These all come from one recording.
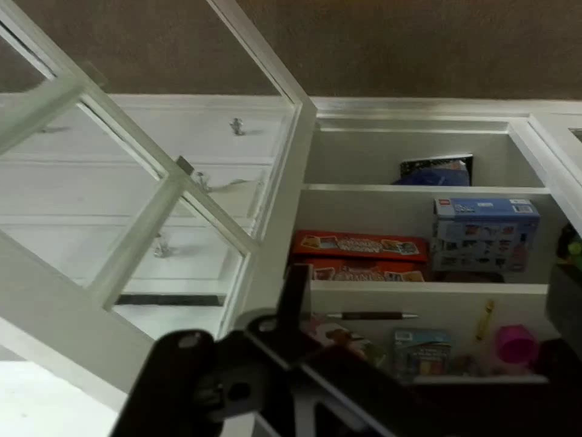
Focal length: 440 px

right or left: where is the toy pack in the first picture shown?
right
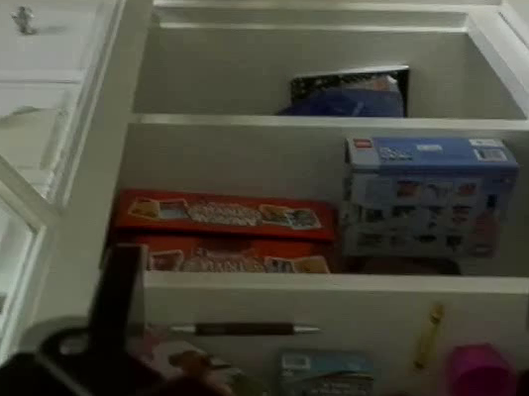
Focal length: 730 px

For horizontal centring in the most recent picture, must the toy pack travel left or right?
left
